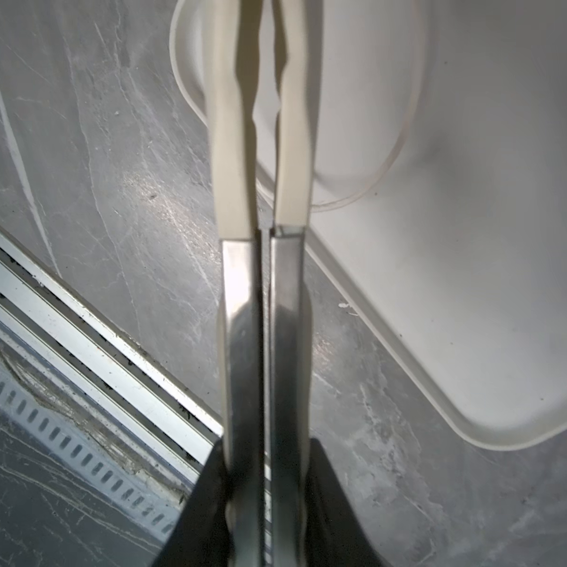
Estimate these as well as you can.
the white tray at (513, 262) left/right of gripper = right
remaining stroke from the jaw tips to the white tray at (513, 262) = 97 mm
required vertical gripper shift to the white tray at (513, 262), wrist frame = up: 13 mm
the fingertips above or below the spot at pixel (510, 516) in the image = above
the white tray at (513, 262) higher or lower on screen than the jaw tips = higher
